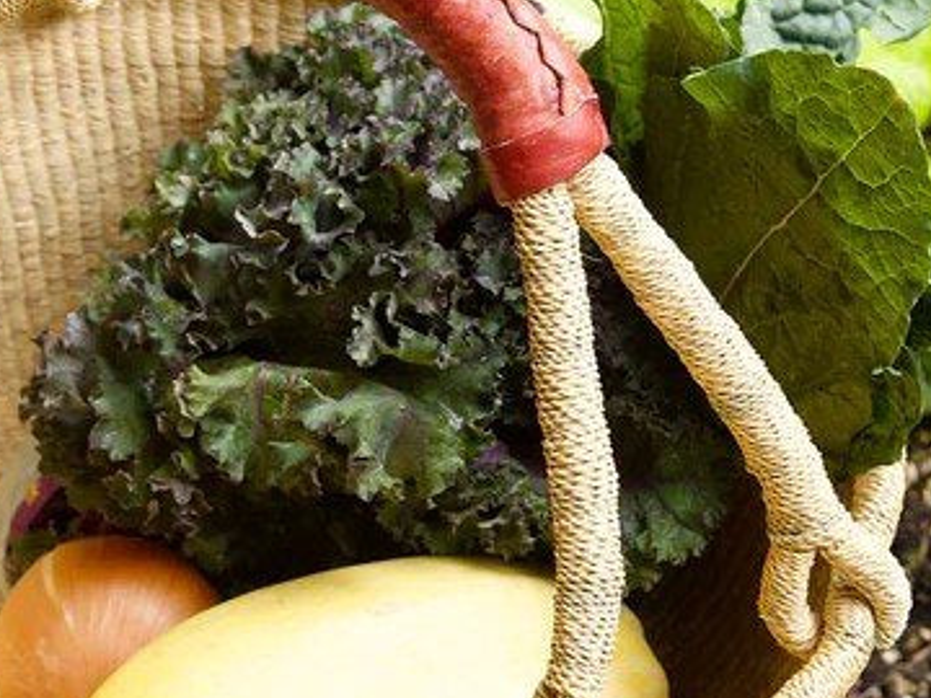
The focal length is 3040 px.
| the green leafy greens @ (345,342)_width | 207 mm |
